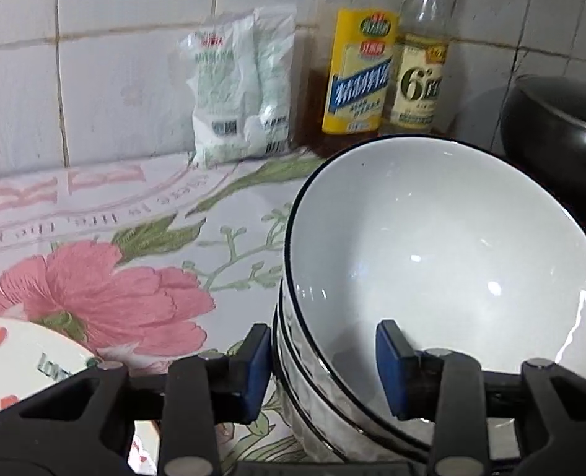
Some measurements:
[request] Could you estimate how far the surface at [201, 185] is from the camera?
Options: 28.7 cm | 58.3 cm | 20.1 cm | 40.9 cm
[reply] 40.9 cm
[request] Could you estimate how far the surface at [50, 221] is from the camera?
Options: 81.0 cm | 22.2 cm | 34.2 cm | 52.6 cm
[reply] 34.2 cm
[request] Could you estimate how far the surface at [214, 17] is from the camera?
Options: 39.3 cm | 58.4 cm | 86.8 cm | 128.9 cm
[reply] 39.3 cm
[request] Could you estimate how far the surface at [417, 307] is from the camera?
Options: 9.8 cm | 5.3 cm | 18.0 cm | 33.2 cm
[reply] 18.0 cm
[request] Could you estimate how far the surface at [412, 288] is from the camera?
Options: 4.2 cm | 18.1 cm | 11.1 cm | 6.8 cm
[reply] 18.1 cm
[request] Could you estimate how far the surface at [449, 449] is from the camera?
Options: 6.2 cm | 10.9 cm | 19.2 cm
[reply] 6.2 cm
